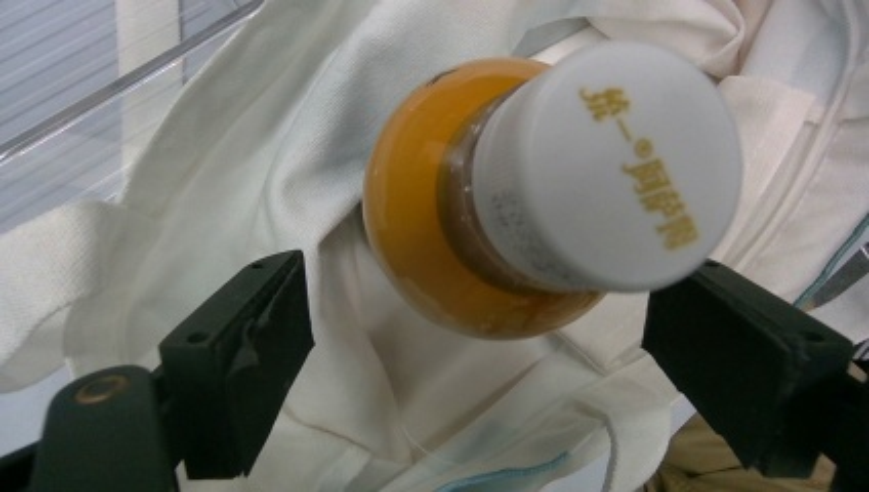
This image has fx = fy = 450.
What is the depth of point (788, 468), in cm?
6.8
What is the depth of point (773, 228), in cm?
18.4
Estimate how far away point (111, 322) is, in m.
0.14
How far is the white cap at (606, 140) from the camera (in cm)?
4.8
